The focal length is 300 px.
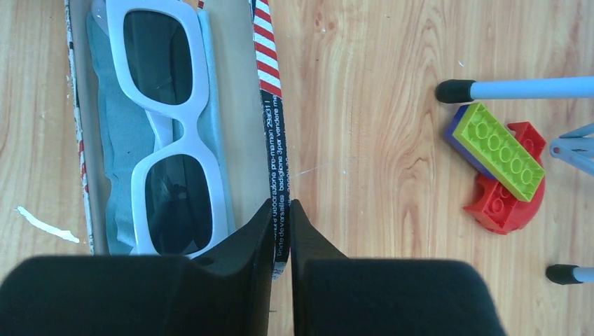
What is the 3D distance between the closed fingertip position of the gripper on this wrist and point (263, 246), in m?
0.06

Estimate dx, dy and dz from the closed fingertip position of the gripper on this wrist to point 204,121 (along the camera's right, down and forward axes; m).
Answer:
(-0.040, -0.042, 0.004)

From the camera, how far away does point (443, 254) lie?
266 millimetres

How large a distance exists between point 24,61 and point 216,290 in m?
0.19

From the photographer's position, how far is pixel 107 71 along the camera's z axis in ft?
0.45

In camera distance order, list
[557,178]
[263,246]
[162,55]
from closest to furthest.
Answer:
1. [263,246]
2. [162,55]
3. [557,178]

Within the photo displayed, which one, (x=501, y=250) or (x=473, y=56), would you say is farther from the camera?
(x=501, y=250)

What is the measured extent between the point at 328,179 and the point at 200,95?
0.11 metres

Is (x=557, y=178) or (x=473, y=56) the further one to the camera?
(x=557, y=178)

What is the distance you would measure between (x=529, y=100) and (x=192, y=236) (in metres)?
0.34

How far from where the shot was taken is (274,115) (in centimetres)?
12.4

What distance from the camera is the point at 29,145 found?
16.1 cm

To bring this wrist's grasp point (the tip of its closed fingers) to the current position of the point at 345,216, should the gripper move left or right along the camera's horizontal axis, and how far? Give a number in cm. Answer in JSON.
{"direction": "right", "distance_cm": 4.5}

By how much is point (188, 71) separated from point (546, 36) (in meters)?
0.36

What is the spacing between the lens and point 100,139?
14.2 centimetres

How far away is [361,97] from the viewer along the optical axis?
0.760ft

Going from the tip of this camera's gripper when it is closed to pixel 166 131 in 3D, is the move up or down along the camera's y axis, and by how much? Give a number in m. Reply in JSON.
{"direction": "up", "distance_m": 0.036}

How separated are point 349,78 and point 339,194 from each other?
0.287ft

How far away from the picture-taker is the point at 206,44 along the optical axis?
0.15 m

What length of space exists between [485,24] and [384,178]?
0.584ft

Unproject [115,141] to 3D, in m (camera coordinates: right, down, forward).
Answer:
(-0.083, -0.011, 0.140)

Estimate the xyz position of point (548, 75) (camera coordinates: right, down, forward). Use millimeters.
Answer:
(262, -93, 308)

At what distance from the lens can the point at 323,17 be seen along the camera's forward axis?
0.716 feet

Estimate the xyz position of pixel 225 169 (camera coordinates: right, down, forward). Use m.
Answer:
(-0.037, 0.002, 0.163)

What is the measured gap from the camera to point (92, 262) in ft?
0.11

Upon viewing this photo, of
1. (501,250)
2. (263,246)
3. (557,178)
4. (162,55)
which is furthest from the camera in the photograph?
(557,178)

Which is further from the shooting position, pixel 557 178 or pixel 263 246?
pixel 557 178
